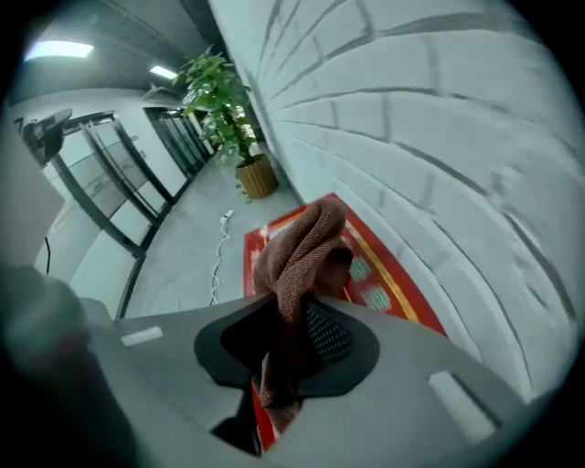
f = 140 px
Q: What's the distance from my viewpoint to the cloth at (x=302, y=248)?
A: I'd say 10.1 cm.
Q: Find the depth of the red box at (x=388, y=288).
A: About 11.0 cm.
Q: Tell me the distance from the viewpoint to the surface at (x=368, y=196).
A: About 22.6 cm from the camera.
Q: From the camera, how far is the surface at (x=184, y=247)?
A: 131.3 cm or so.
